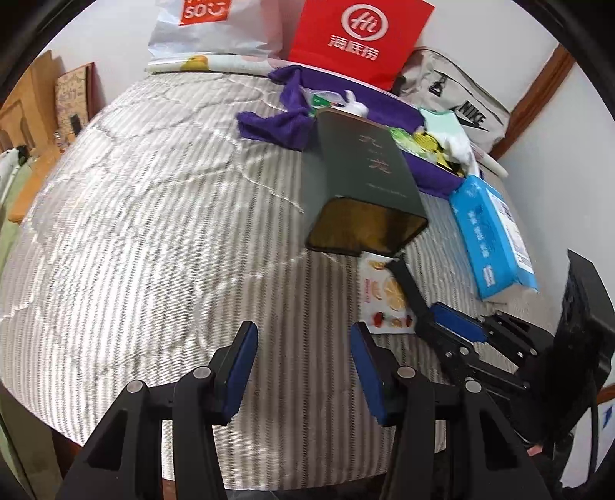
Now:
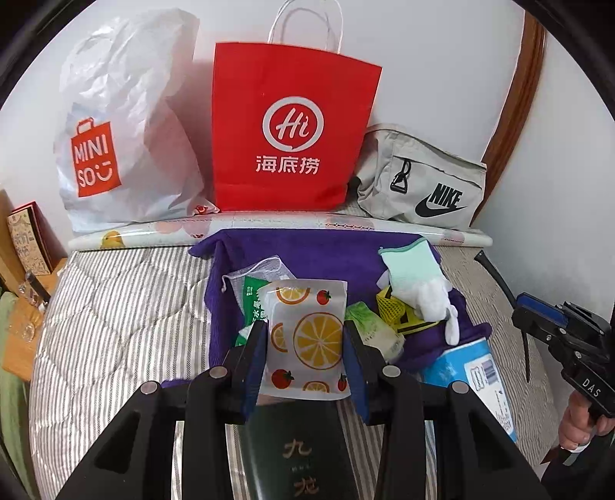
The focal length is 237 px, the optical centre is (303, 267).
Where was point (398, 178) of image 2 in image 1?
[435, 85]
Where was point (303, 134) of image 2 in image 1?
[370, 30]
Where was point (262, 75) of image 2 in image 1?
out of view
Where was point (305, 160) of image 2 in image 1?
[367, 48]
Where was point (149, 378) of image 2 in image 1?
[216, 126]
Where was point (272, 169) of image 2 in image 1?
[341, 47]
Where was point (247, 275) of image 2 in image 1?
[315, 94]
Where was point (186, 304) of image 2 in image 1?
[260, 98]
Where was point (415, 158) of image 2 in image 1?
[451, 76]
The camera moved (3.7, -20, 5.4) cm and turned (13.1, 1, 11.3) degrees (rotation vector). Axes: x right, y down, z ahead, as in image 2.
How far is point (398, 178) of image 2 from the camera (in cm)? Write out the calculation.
Match in image 1: (435, 85)
Lens distortion: too large to triangulate
Estimated depth ≈ 37.6 cm
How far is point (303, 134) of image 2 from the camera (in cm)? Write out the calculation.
Match in image 1: (370, 30)
Lens distortion: too large to triangulate
Estimated depth ≈ 29.9 cm
